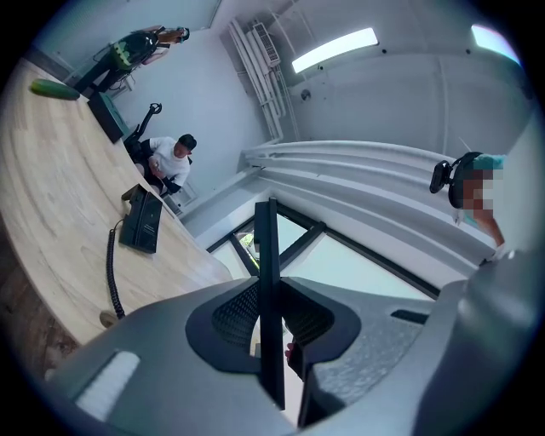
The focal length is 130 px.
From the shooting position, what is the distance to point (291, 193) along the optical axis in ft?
5.233

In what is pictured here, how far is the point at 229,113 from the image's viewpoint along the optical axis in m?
2.083

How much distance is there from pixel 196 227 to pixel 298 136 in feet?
8.700

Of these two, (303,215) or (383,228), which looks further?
(303,215)

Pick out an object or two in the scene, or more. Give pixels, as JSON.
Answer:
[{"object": "black coiled cord", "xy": [110, 264]}]

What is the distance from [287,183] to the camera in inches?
73.13

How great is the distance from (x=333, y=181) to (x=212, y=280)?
134.9 centimetres

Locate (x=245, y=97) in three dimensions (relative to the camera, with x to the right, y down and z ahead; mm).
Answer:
(-544, -2452, 2095)

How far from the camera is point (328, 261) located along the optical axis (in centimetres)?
113.6

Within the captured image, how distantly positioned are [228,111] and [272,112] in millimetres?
856

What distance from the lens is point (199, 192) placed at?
2357 mm

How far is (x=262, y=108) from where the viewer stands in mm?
2172

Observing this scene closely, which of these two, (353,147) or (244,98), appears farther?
(244,98)

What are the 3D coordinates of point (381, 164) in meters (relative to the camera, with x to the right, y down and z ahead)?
(0.863, -0.397, 0.791)

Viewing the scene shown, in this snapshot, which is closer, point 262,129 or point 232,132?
point 232,132

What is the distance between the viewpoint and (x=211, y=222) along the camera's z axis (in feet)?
5.729

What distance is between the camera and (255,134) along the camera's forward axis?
100.09 inches

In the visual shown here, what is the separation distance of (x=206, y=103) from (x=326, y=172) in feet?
8.131
